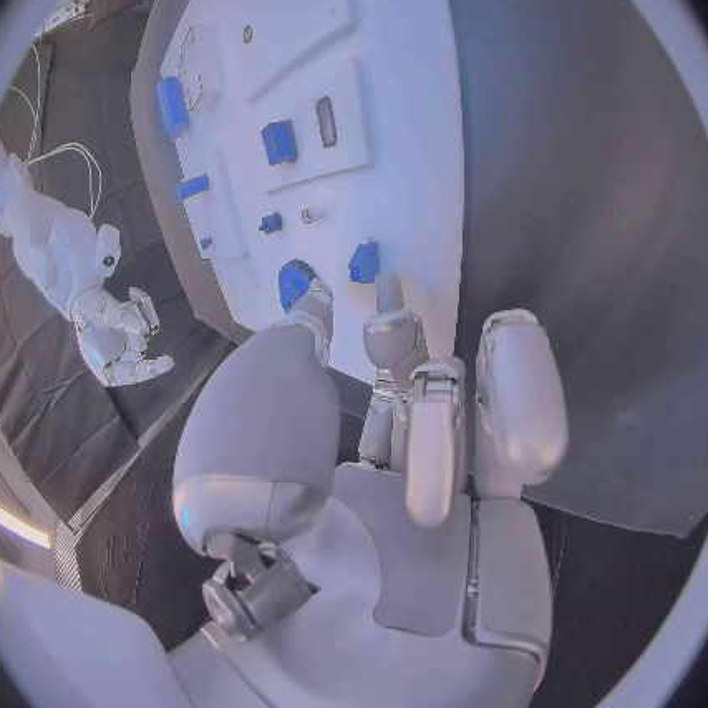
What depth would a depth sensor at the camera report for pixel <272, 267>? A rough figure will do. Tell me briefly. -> Looking through the camera, pixel <272, 267> is about 9 in away.
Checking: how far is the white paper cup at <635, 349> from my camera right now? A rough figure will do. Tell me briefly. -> I'd need a view that shows the white paper cup, and this one doesn't.
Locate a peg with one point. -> <362, 262>
